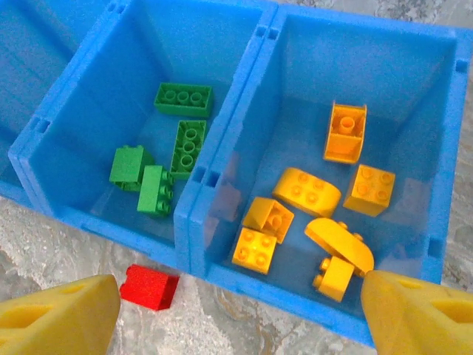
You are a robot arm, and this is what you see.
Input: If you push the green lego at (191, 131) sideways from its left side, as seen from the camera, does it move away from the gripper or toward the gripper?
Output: toward the gripper
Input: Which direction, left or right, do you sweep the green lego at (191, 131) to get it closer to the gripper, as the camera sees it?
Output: right
